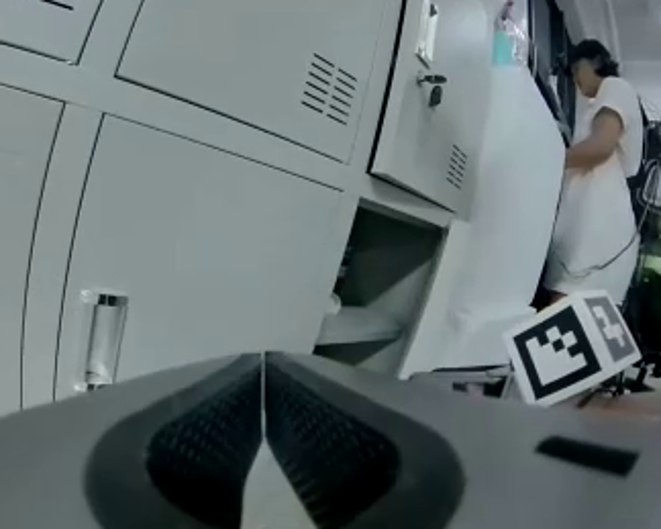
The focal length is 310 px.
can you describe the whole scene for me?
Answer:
a gripper's dark jaws fill the bottom of the view, facing a bank of pale grey lockers, one of which is hanging open with a key in its lock. on the right there's a white cube with black and white marker patterns on it. behind that, a person in a white outfit and dark cap is standing turned to the side.
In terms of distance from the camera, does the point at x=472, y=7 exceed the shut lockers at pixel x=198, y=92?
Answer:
Yes.
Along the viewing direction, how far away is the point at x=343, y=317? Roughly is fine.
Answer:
607 millimetres.
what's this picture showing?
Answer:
a gripper's view of grey lockers with one door open, plus a patterned marker cube and a person in white off to the right.
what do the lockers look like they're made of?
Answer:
they look like painted metal.
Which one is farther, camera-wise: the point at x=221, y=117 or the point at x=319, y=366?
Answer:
The point at x=221, y=117.
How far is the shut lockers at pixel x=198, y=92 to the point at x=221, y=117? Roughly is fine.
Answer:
30 millimetres.
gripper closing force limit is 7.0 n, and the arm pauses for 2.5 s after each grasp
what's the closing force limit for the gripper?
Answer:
it's set to 7.0 n.
